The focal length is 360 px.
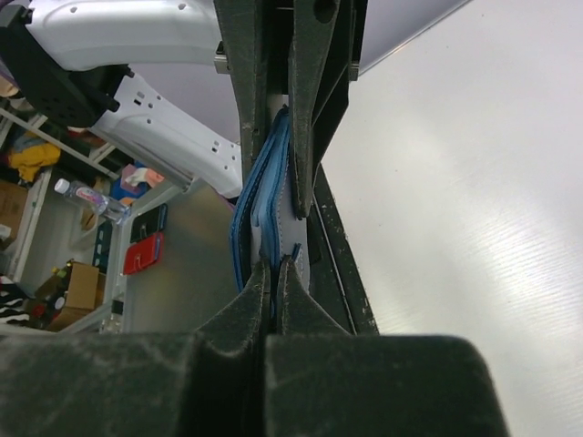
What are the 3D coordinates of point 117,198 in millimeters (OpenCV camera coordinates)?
(-1136, -139, 2294)

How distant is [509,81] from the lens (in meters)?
0.50

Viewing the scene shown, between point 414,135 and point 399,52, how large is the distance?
197 mm

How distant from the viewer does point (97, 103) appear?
14.32 inches

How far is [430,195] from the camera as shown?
49.6 cm

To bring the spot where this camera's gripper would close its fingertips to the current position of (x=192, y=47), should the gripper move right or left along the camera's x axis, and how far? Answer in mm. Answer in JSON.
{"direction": "left", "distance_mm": 75}

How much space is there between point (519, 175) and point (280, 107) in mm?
392

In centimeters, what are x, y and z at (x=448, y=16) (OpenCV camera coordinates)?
(27.1, -35.7, 62.0)

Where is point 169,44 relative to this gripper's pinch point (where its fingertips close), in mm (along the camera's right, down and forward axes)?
(-94, -161, 136)

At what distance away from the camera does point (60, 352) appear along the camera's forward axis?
33 mm

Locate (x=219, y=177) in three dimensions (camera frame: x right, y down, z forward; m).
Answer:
(-0.101, -0.058, 0.480)

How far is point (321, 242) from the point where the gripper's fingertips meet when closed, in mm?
421

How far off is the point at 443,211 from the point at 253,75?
400 millimetres

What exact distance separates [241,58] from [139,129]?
0.31m

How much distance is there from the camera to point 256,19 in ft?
0.45

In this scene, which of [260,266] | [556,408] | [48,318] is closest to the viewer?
[260,266]

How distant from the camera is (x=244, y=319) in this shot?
8.6 cm

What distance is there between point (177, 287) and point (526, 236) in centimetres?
60.4

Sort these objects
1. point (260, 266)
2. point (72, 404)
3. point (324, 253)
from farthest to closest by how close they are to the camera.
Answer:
point (324, 253), point (260, 266), point (72, 404)

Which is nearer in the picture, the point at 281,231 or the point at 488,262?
the point at 281,231

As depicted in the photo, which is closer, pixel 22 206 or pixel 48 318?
pixel 48 318

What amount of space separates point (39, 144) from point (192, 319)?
7.013 ft

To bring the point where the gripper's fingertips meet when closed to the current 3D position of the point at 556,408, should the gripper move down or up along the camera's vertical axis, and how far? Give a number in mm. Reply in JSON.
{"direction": "down", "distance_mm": 157}

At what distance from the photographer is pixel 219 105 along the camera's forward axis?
74.9 cm

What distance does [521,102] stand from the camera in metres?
0.48

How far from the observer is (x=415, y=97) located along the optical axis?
58.1cm

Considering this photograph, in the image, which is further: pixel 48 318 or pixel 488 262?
pixel 48 318
